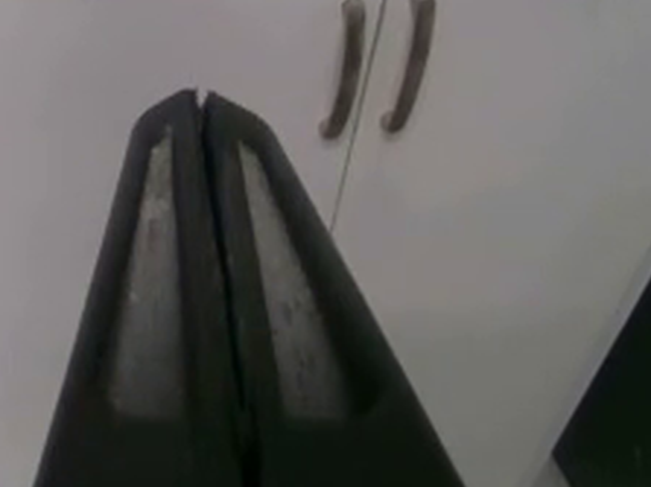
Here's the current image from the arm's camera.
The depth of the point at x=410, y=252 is 0.63 m.
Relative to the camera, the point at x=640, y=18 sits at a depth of 0.55 m.
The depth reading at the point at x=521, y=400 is 0.82 m.
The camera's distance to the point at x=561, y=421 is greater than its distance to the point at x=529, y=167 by 0.25 m.
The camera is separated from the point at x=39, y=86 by 0.44 m.
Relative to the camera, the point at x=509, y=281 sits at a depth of 0.69 m.
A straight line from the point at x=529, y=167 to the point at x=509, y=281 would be 0.11 m long.
